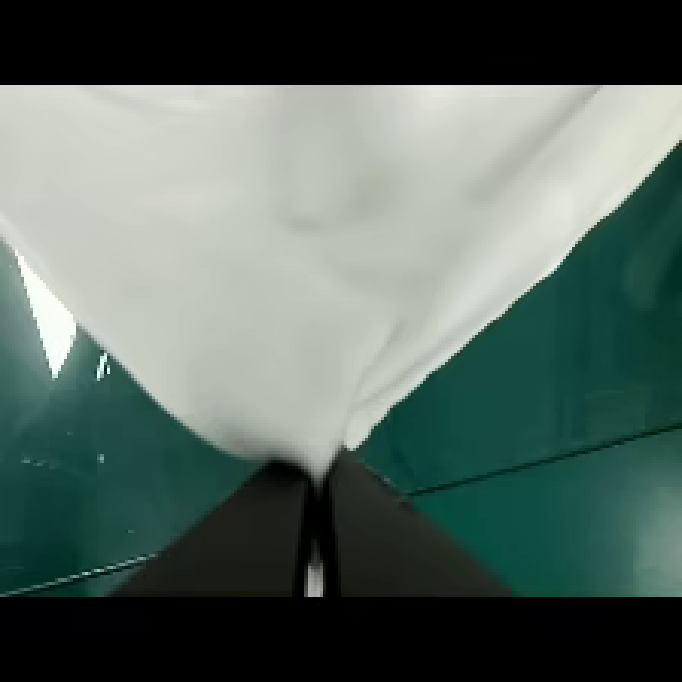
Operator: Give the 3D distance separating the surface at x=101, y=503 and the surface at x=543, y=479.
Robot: I'd say 9.3 inches.
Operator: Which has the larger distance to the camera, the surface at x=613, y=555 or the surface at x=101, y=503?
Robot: I'd go with the surface at x=613, y=555.
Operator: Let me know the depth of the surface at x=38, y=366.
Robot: Roughly 12.9 inches.
